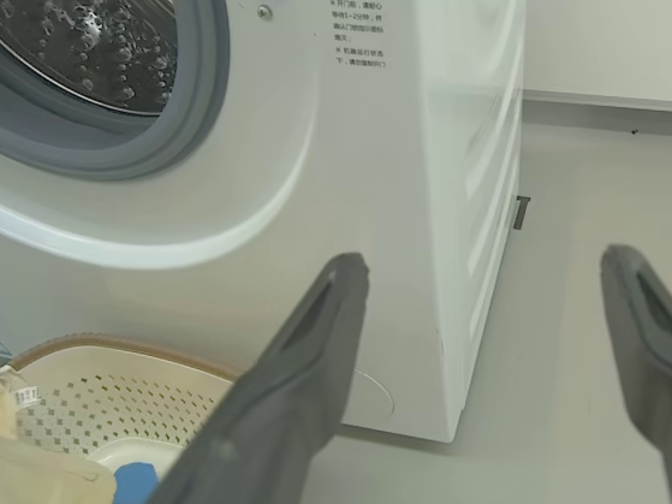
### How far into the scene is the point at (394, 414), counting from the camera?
0.595 m.

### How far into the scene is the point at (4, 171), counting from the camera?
0.581 m.

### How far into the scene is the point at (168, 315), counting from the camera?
0.603 m.

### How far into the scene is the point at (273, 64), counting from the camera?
0.387 m.

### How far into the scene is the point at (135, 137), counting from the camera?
0.492 m.

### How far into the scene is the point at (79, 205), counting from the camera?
0.569 m.

